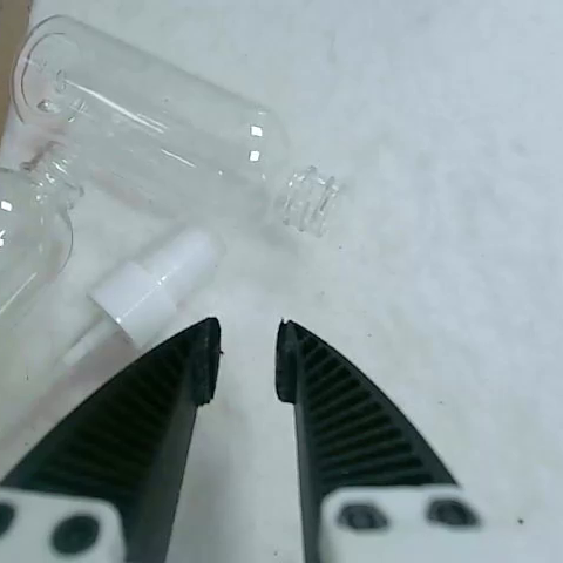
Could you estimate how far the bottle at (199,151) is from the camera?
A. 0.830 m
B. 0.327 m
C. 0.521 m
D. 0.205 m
D
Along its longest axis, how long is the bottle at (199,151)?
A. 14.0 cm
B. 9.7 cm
A
